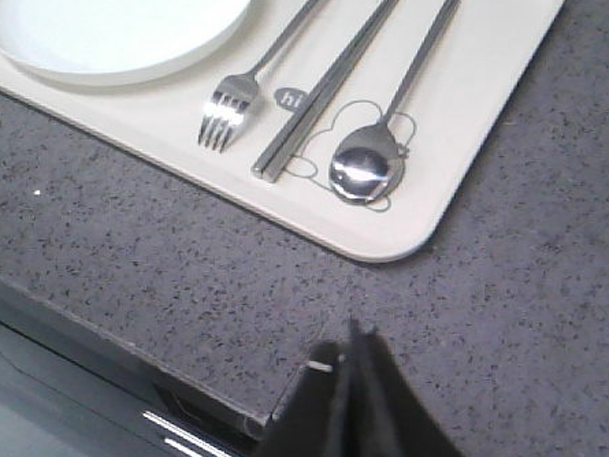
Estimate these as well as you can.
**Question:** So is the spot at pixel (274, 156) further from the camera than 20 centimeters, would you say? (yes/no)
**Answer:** Yes

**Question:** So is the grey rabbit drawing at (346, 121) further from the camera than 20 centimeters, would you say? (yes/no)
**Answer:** Yes

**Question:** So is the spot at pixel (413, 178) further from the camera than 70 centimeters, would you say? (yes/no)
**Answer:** No

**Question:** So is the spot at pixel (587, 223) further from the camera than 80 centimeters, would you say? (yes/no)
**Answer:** No

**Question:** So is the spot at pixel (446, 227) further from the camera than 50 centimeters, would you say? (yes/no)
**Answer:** No

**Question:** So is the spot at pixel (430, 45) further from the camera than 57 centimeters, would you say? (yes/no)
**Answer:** No

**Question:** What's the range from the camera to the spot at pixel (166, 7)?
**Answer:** 44.8 centimeters

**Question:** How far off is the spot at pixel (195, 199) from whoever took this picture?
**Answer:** 37.1 centimeters

